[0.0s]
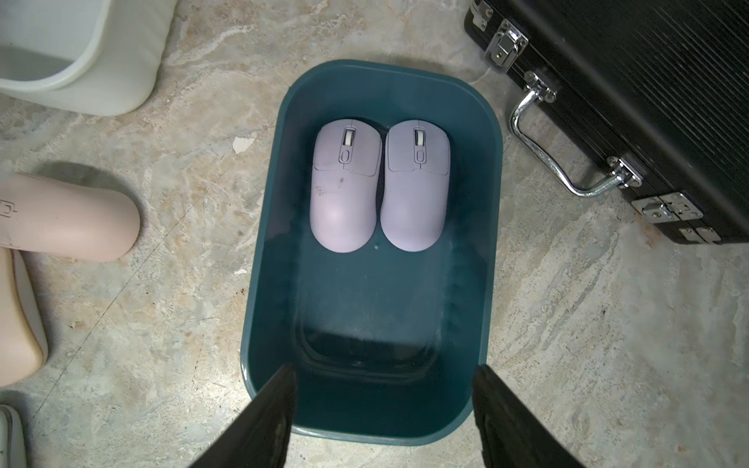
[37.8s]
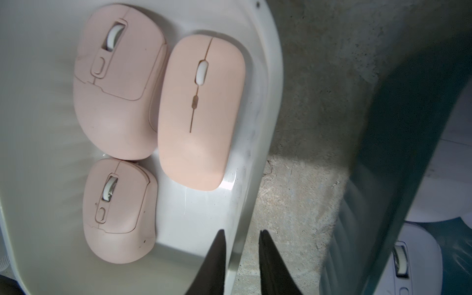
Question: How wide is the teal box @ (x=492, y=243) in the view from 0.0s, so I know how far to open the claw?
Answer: My estimate is 168 millimetres.

